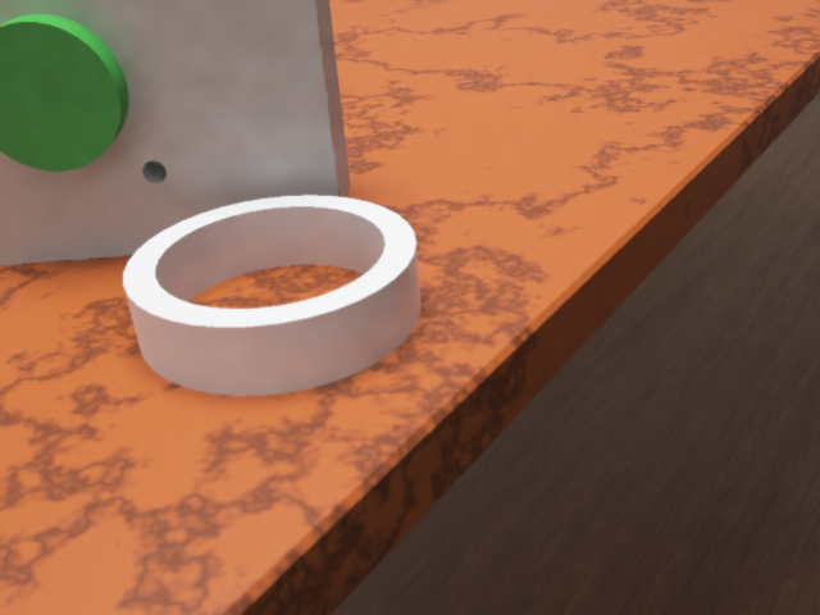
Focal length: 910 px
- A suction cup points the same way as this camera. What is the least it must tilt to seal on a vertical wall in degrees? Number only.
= 29
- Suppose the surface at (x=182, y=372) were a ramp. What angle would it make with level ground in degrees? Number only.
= 90
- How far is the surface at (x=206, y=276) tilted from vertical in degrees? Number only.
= 0
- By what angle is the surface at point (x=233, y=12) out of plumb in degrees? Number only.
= 0
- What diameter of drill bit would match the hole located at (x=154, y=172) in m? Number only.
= 0.01
